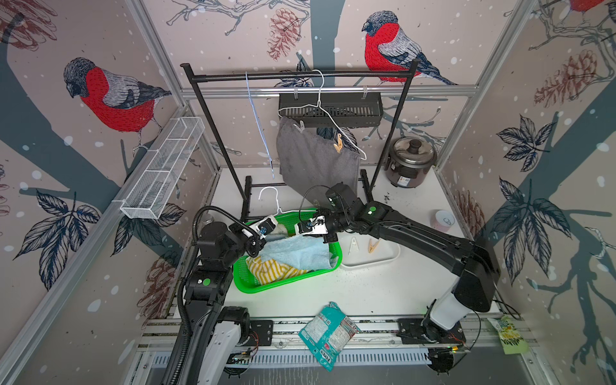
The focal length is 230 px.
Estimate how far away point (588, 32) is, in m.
0.55
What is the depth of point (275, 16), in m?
0.79
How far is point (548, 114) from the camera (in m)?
0.64
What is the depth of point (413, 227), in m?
0.52
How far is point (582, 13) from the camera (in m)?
0.57
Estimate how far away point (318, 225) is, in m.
0.63
